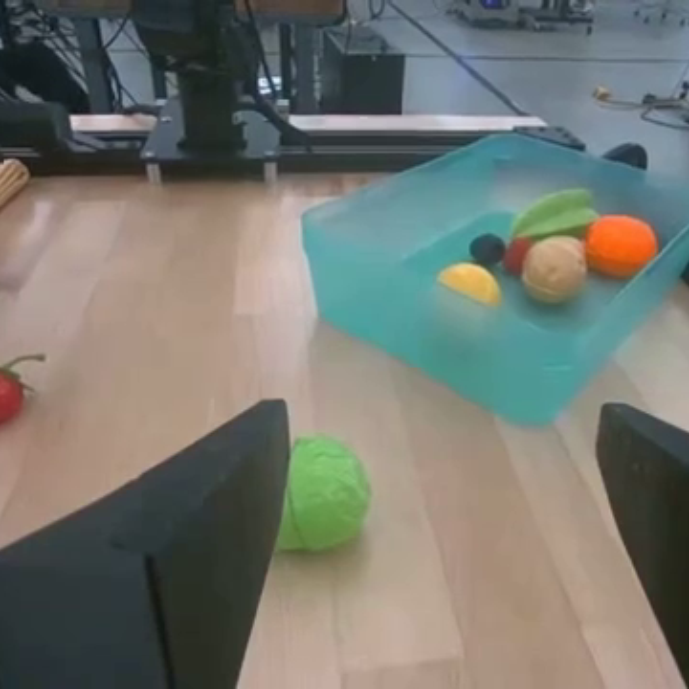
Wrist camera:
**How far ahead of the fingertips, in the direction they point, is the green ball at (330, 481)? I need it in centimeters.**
around 12.2 cm

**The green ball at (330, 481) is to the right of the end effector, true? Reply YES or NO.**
NO

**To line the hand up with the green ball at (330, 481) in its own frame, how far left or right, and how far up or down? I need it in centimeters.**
left by 3.3 cm / down by 8.9 cm

